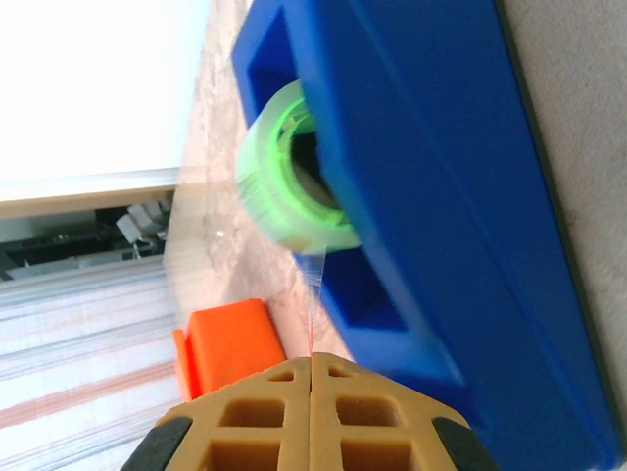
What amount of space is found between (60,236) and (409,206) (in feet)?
12.37

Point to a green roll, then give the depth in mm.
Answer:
(285,177), 91 mm

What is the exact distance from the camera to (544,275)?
0.323ft

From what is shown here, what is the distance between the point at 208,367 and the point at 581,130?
263mm

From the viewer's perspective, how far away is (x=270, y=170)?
91 mm

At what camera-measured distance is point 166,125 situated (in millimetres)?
572

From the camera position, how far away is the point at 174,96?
0.52 metres

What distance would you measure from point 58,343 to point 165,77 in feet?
2.12

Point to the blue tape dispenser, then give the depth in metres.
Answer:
(441,196), 0.091 metres

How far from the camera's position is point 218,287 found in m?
0.48

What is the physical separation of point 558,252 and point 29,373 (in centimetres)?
96.7

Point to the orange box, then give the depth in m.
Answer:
(230, 343), 0.297 m

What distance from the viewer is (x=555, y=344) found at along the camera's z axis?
97 mm

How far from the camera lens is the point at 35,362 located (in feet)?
2.58

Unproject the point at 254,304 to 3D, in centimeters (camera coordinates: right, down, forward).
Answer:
(-4.8, 6.0, 32.5)

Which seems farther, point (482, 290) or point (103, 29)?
point (103, 29)

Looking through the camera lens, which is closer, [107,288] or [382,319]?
[382,319]

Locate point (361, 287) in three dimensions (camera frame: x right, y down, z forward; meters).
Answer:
(0.016, 0.017, 0.122)

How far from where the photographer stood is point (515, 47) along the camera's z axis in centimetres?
11.4

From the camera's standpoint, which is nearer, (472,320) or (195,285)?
(472,320)
